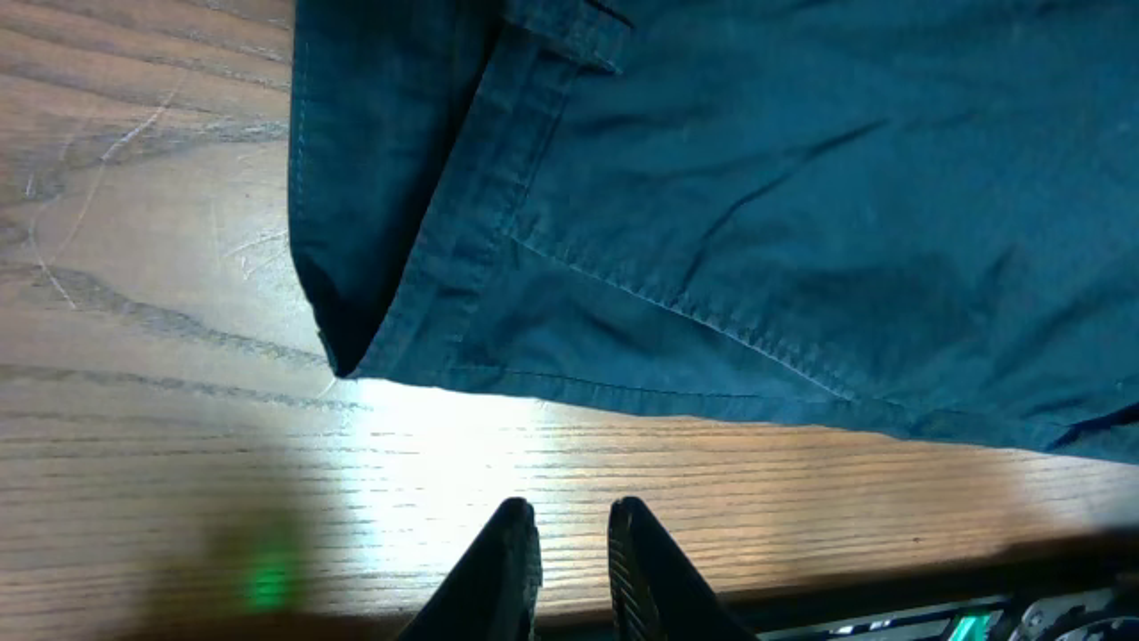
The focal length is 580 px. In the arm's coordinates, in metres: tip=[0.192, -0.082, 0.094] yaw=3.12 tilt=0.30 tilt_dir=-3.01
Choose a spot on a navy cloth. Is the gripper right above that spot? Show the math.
Navy cloth: pixel (734, 210)
Where the gripper would land: (484, 319)
Offset right in the image ≈ 0.083 m
Offset up in the image ≈ 0.027 m
Image right, in the arm's axes = (cos(yaw), sin(yaw)) = (cos(3.12), sin(3.12)) = (-1.000, 0.022)
Image up, in the arm's axes = (-sin(yaw), cos(yaw)) = (-0.022, -1.000)
Move = offset right × image right + offset up × image up = 0.083 × (-1.000, 0.022) + 0.027 × (-0.022, -1.000) = (-0.084, -0.025) m
Goal = tip + move = (0.192, -0.082) + (-0.084, -0.025) = (0.108, -0.107) m
Distance to move = √((-0.084)² + (-0.025)²) = 0.088 m
Lined up (within 0.02 m)? 0.088 ≥ 0.02, so no
